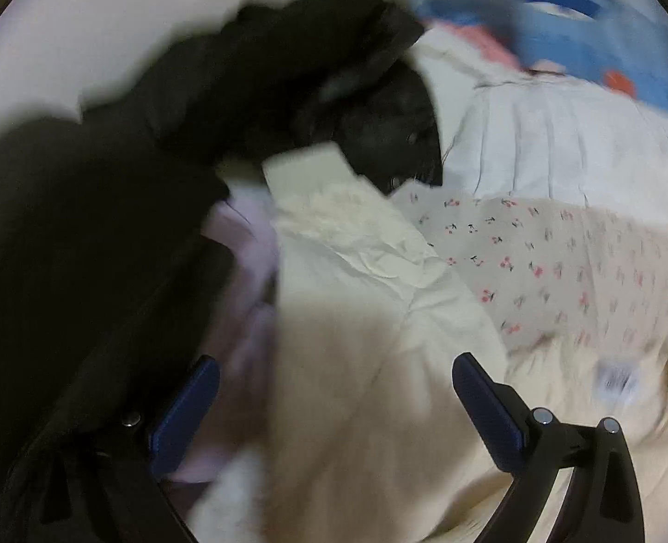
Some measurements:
Query: What is the depth value of the lilac garment at (245, 256), in cm?
Result: About 15.2 centimeters
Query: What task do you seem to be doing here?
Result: Picking items from a pile of fabrics
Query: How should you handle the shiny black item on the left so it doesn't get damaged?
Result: Grip it gently by a fold and lift it slowly so it doesn't snag or tear.
Query: How far apart, point to point, are the floral bedsheet at (564, 256) and the spot at pixel (505, 423), in cm?
Result: About 26.2 centimeters
Query: How far does the camera sit from the spot at pixel (505, 423), in cm?
Result: About 6.4 centimeters
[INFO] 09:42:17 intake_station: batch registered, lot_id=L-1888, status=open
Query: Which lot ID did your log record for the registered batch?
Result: The log recorded lot ID L-1888.
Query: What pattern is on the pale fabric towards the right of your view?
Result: Small scattered red or pink flowers
Query: Depth of the floral bedsheet at (564, 256) from the viewer, in cm?
Result: About 22.8 centimeters
